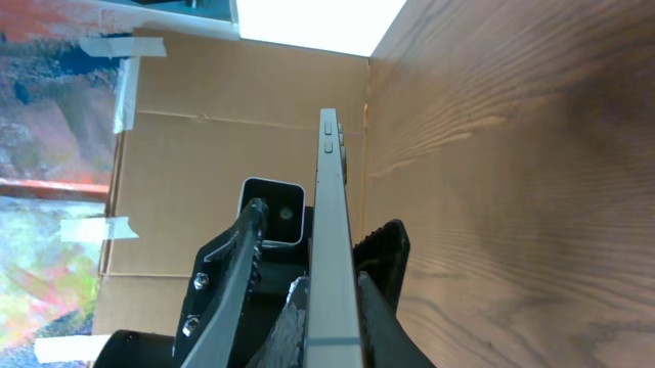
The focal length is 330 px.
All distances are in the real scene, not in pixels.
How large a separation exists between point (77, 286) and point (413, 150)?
782 mm

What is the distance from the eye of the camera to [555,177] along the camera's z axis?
0.298 meters

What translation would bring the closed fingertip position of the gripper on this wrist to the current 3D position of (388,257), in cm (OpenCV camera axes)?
(2.6, -0.5, 3.8)

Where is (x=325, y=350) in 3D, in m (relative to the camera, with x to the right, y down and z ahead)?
(0.000, 0.032, 0.063)

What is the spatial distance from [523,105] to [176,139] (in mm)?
739

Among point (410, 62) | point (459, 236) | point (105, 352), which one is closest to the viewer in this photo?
point (105, 352)

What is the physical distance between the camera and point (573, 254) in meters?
0.274

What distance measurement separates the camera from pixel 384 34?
81.1cm

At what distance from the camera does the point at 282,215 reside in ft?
0.704

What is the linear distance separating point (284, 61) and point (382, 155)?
0.380 metres

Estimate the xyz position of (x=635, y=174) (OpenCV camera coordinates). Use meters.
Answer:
(0.222, -0.006, 0.234)

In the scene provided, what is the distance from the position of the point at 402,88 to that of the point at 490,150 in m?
0.318

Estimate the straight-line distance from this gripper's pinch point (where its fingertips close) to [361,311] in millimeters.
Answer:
21

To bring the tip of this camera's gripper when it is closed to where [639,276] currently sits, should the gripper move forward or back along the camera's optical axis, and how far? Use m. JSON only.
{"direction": "forward", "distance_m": 0.132}

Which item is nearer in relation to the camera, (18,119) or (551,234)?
(551,234)

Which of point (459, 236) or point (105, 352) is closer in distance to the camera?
point (105, 352)

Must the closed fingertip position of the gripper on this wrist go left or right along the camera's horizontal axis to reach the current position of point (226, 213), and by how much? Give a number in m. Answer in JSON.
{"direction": "left", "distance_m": 0.236}

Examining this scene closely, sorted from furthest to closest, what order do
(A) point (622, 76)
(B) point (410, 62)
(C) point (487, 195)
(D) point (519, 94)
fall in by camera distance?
(B) point (410, 62)
(C) point (487, 195)
(D) point (519, 94)
(A) point (622, 76)

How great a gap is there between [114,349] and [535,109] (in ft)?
1.315

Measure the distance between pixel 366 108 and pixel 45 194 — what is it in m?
0.803

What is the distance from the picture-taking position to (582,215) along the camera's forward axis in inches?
10.60

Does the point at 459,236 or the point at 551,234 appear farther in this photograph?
the point at 459,236

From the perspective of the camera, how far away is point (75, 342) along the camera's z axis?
0.720 m

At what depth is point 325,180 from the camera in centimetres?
11.9

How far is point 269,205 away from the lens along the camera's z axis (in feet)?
0.703

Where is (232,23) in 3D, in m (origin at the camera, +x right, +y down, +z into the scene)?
(-0.233, -0.407, 0.842)

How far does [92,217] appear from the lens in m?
0.759
